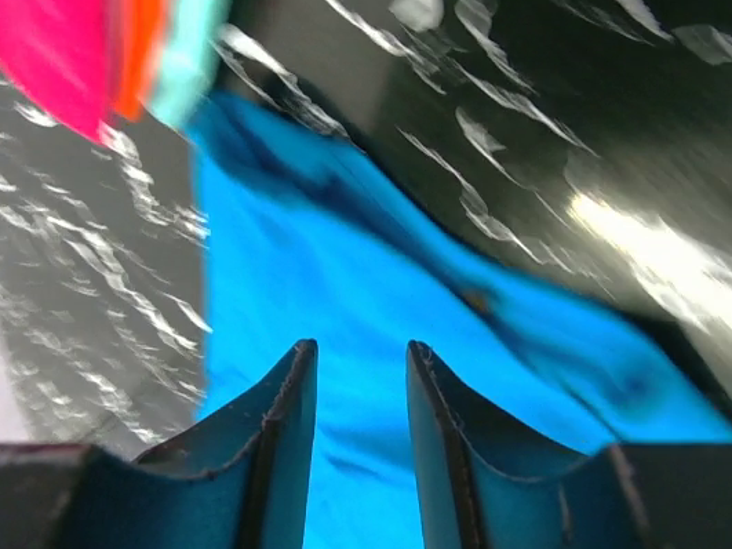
1. depth check: point 397,233 vs point 687,309, which is farther
point 397,233
2. What is the true 3D distance from point 37,204 to point 695,337 in inches?
16.5 inches
3. Along the viewing direction, how far away is point 88,32 in inches?
7.4 inches
